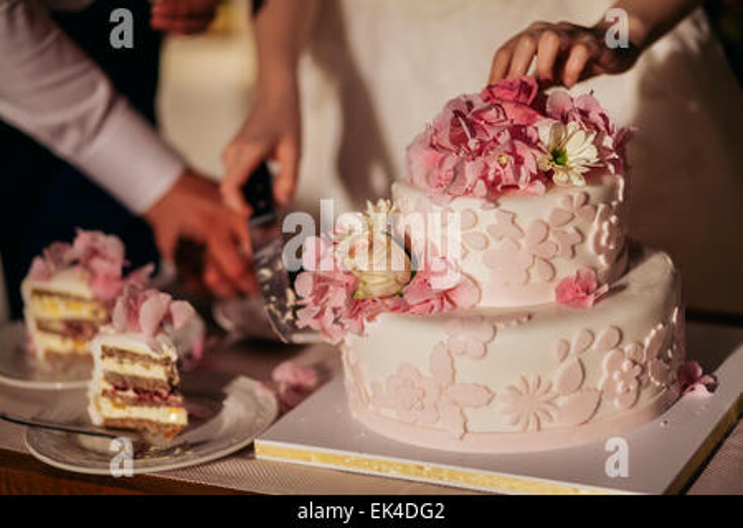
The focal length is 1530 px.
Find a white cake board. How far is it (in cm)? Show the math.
Position in the image: (544, 469)
Edges: (256, 456), (735, 419)
Size in the image = √((735 - 256)² + (456 - 419)²) = 480 px
Actual size ≈ 38.0 cm
Depth = focal length · actual size / size in the image = 1530 · 38.0 / 480 = 121.1 cm
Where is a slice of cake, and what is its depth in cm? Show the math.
Position in the image: (142, 363)
Edges: (129, 428), (157, 291)
Size in the image = √((157 - 129)² + (428 - 291)²) = 140 px
Actual size ≈ 12.1 cm
Depth = focal length · actual size / size in the image = 1530 · 12.1 / 140 = 132.2 cm
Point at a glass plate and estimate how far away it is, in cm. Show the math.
Position in the image: (198, 444)
Edges: (30, 451), (274, 408)
Size in the image = √((274 - 30)² + (451 - 408)²) = 248 px
Actual size ≈ 21.1 cm
Depth = focal length · actual size / size in the image = 1530 · 21.1 / 248 = 130.2 cm
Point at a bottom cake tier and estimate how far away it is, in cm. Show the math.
Position in the image: (524, 370)
Edges: (349, 400), (682, 340)
Size in the image = √((682 - 349)² + (400 - 340)²) = 338 px
Actual size ≈ 26.6 cm
Depth = focal length · actual size / size in the image = 1530 · 26.6 / 338 = 120.4 cm
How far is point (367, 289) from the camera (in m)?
1.214
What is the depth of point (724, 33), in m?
1.653
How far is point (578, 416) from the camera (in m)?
1.206
